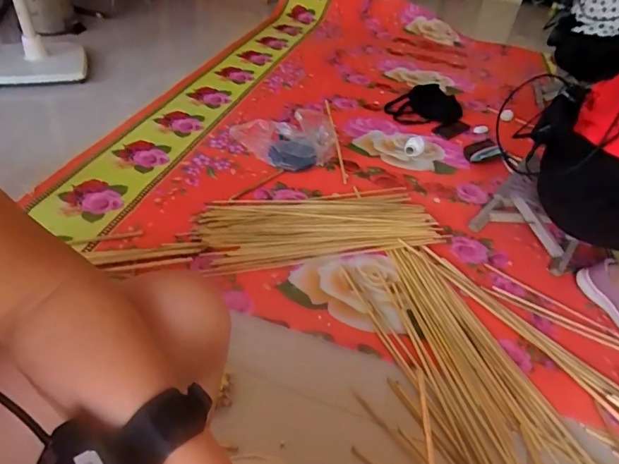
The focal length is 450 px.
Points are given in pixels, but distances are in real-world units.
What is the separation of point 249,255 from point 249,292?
11.1 centimetres

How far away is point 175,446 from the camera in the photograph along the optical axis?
0.925 feet

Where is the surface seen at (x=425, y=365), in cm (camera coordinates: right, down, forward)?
(24.2, 27.7, 92.6)

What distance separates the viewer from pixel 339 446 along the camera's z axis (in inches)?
30.14

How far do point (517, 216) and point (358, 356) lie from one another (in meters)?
0.66

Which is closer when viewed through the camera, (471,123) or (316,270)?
(316,270)

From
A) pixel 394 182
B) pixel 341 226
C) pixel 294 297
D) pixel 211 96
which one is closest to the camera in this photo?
pixel 294 297

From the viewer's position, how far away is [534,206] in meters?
1.18

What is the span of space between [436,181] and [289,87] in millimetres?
756

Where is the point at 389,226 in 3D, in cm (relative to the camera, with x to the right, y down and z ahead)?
(21.3, -1.6, 119.0)

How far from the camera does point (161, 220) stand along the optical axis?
1.16 metres

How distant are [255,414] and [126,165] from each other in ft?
2.81

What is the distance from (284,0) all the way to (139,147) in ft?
4.89

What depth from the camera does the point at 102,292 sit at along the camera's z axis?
32.2cm

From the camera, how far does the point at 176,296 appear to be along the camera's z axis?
15.08 inches

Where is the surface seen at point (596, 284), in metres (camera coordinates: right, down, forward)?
(0.684, 0.125, 1.063)

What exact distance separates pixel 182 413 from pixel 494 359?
778 mm

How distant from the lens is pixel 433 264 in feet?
3.73

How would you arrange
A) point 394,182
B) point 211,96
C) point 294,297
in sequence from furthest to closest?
point 211,96
point 394,182
point 294,297

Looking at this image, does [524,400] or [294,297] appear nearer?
[524,400]

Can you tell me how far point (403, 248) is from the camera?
114.6 centimetres

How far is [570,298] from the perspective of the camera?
109.2 cm

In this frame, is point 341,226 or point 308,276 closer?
point 308,276
